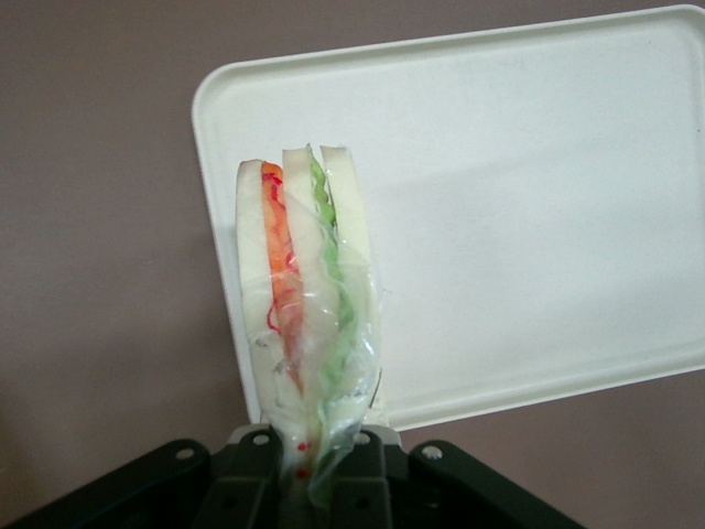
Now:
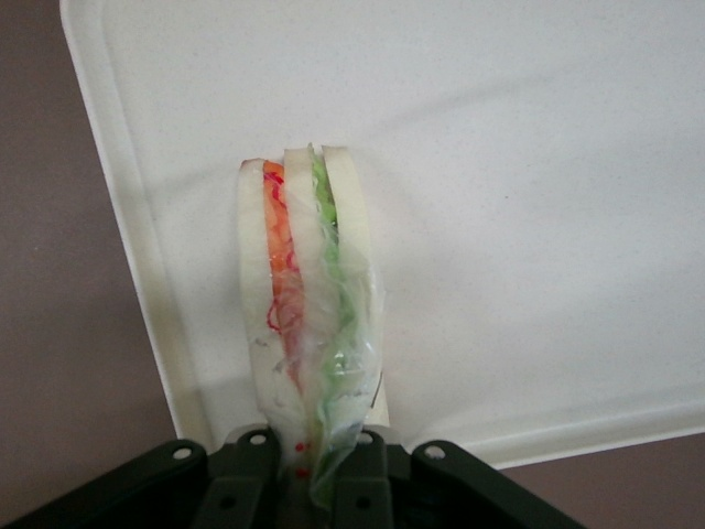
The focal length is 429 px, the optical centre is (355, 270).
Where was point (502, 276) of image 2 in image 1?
[468, 288]
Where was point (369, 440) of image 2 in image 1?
on the gripper
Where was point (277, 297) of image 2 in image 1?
moved
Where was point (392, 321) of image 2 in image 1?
[396, 317]
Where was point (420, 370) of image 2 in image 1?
[413, 351]
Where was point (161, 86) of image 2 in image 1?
[250, 158]
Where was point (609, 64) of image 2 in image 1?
[531, 157]
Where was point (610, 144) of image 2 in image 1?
[534, 206]
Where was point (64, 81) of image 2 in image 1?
[184, 152]
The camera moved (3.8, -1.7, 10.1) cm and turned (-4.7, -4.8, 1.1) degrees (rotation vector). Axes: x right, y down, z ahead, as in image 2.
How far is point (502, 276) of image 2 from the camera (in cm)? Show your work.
In image 1: (468, 288)
Lens distortion: small
Corrected for the turn = (468, 288) rotated by (4.7, 4.8, -1.1) degrees = (507, 250)
Parallax in y = 250 - 276 = -26 px
Pixels from centre = 250 - 270 = -20 px
Depth = (focal length * move down - pixels from centre * move ahead) / parallax = (429 * (-1.7) - (-20) * 10.1) / (-26) = (-729.3 - (-202)) / (-26) = -527.3 / (-26) = 20.3 cm
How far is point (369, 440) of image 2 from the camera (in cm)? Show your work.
In image 1: it moves with the camera, so can't triangulate
Depth: about 11.8 cm
